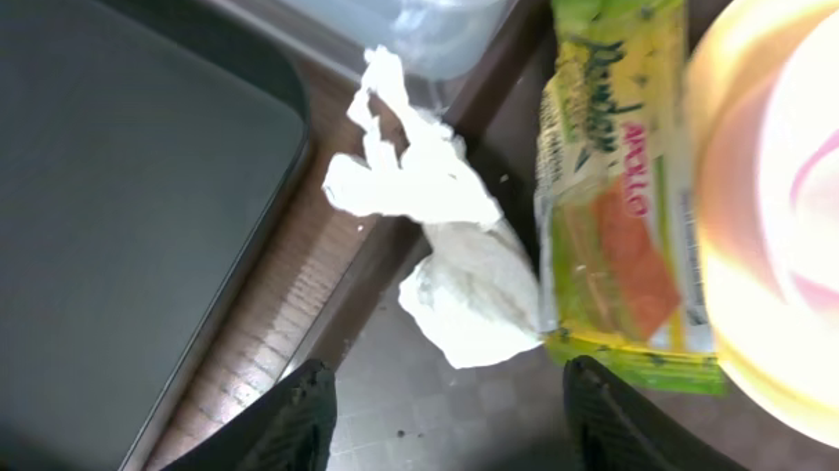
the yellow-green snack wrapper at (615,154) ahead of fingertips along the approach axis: 63 mm
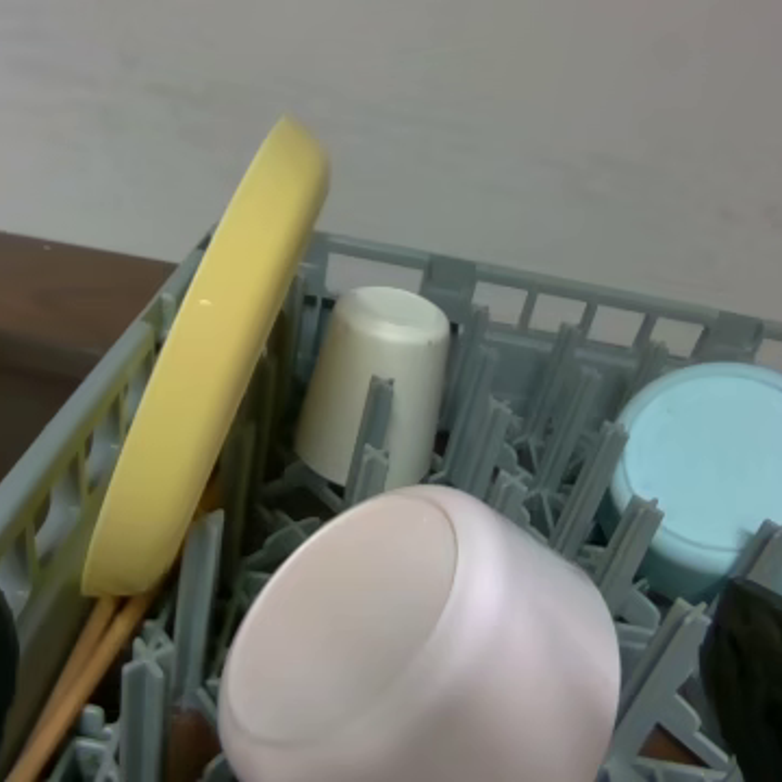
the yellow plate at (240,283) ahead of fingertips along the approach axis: 102 mm
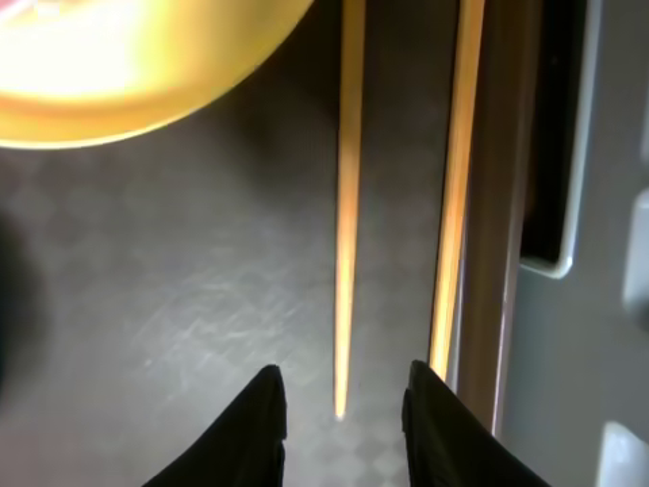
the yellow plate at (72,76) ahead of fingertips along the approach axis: 70 mm
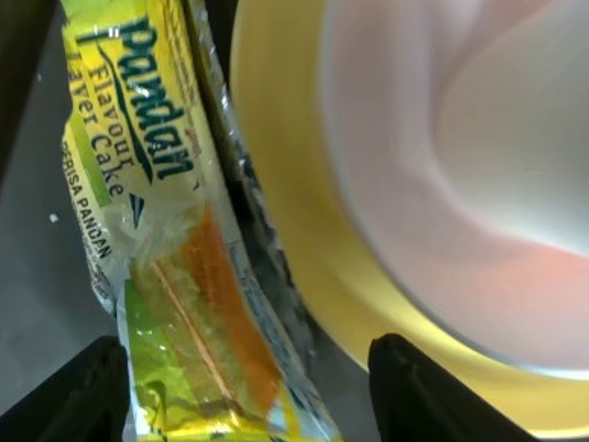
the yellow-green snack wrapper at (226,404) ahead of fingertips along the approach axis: 12 mm
